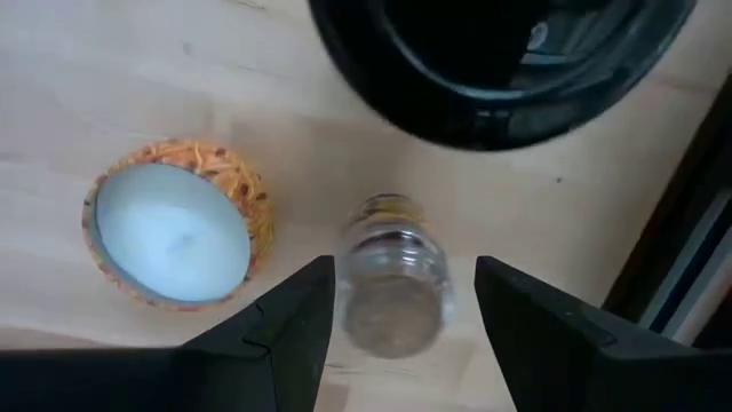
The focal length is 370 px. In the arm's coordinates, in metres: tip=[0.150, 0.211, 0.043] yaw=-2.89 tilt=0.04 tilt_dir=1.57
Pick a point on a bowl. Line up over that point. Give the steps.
Bowl: pixel (177, 234)
Where the gripper would land: (407, 270)
Gap right in the image ≈ -0.079 m
Gap up in the image ≈ 0.001 m
Image right, in the arm's axes = (cos(yaw), sin(yaw)) = (cos(-2.89), sin(-2.89)) = (-0.969, -0.249)
Image up, in the arm's axes = (-sin(yaw), cos(yaw)) = (0.249, -0.969)
Move = gap right · image right + gap up · image up = -0.079 · (-0.969, -0.249) + 0.001 · (0.249, -0.969) = (0.077, 0.019) m
New position = tip + move = (0.150, 0.211) + (0.077, 0.019) = (0.227, 0.230) m
Length of the move = √(0.077² + 0.019²) = 0.079 m
Lined up before moving (within 0.02 m)? 0.079 ≥ 0.02, so no
